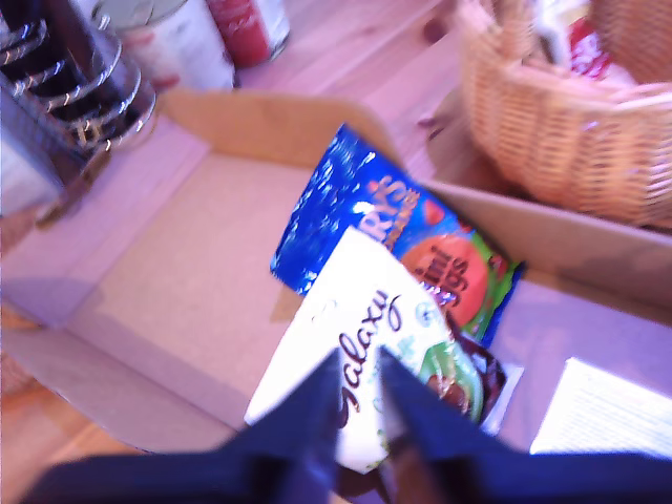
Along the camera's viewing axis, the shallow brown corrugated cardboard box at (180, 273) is 364 millimetres out.
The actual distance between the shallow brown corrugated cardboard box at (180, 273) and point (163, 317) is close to 37 millimetres.
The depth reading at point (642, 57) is 374 millimetres.
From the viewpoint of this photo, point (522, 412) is 289 millimetres away.
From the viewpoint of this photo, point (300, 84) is 510 millimetres away.
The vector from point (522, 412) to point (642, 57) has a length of 294 millimetres.
